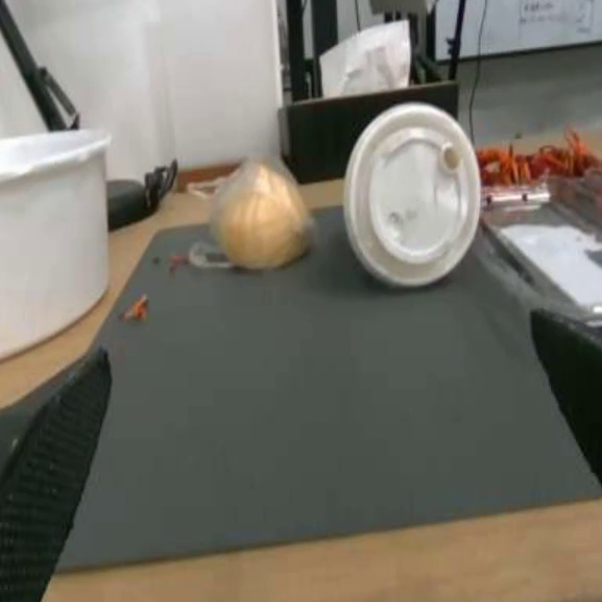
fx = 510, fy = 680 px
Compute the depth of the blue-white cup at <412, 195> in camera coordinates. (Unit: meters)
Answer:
0.321
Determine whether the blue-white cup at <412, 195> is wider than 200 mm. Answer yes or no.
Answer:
no
